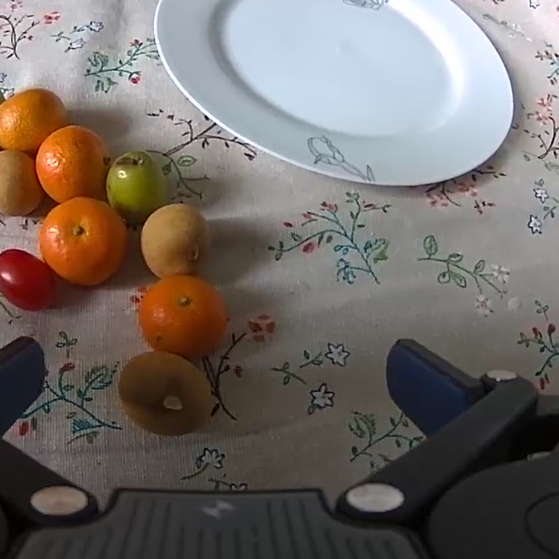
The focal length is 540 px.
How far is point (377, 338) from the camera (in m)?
0.196
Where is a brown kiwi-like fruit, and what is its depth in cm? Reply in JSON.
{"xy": [165, 394], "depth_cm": 15.6}
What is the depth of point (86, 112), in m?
0.250
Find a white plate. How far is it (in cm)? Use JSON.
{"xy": [325, 56], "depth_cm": 27.9}
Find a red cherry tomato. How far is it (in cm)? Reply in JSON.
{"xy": [25, 280], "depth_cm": 18.3}
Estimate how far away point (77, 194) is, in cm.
20.3
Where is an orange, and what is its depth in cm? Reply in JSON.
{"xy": [81, 231], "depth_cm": 18.5}
